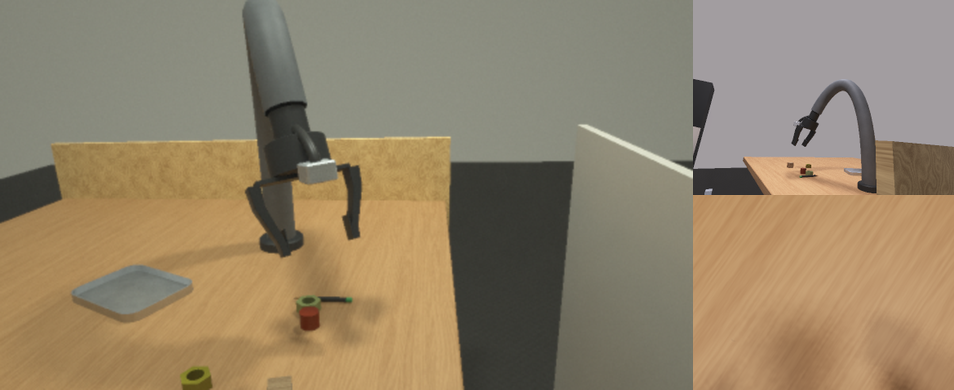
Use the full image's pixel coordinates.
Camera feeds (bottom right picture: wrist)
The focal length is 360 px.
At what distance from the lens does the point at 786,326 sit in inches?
8.66

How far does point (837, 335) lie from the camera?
0.217 m

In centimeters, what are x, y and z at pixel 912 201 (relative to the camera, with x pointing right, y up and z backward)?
(5.6, 5.8, -22.5)

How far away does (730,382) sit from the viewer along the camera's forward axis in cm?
21.8

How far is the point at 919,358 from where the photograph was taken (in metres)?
0.211

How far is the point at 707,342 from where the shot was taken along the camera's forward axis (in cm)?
22.3

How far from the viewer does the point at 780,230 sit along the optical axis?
22.9cm

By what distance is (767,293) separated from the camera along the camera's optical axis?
0.734 ft

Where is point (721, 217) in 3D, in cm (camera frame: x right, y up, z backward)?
(-6.5, 4.8, -23.3)

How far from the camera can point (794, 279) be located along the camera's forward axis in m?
0.224

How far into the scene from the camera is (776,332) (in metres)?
0.220
